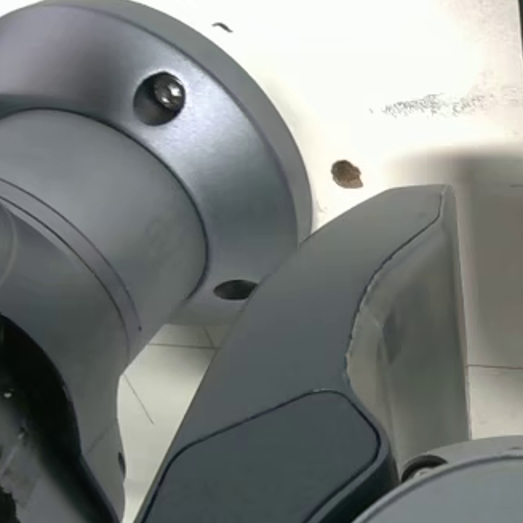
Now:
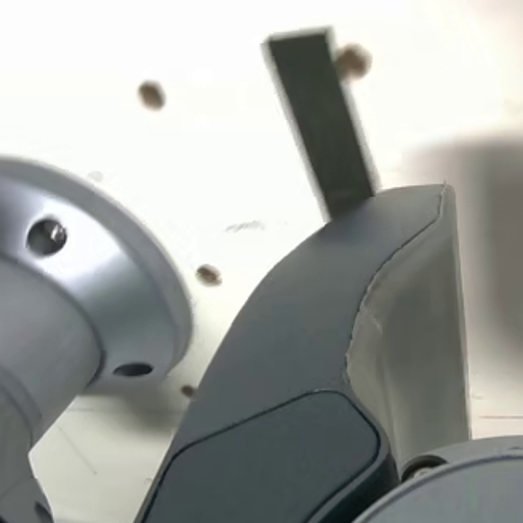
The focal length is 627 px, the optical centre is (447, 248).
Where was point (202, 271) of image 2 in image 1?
[339, 168]
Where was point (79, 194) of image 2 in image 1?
[199, 52]
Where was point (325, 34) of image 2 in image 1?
out of view
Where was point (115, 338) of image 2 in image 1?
[225, 243]
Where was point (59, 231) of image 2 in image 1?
[173, 95]
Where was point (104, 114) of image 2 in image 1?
out of view
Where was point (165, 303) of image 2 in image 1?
[290, 204]
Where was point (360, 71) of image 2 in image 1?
out of view
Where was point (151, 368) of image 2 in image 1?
[251, 290]
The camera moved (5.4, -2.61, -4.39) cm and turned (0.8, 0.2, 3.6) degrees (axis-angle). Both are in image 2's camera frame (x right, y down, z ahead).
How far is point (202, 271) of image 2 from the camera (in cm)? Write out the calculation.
Same point in image 1: (339, 168)
Lens distortion: small
Corrected for the turn = (339, 168) rotated by (-0.8, -0.2, -3.6) degrees = (332, 184)
Shift in x = 332 - 202 = 130 px
Pixels from centre = 332 - 447 = -115 px
Depth = (focal length * move right - pixels from centre * move ahead) / shift = (627 * 5.4 - (-115) * (-4.39)) / 130 = (3385.8 - 504.85) / 130 = 2880.95 / 130 = 22.2 cm
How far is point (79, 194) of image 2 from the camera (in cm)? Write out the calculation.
Same point in image 1: (199, 52)
Lens distortion: small
Corrected for the turn = (199, 52) rotated by (-0.8, -0.2, -3.6) degrees = (186, 77)
Shift in y = 77 - 194 = -117 px
Pixels from centre = 77 - 248 = -171 px
Depth = (focal length * move down - pixels from centre * move ahead) / shift = (627 * (-2.61) - (-171) * (-4.39)) / (-117) = (-1636.47 - 750.69) / (-117) = -2387.16 / (-117) = 20.4 cm
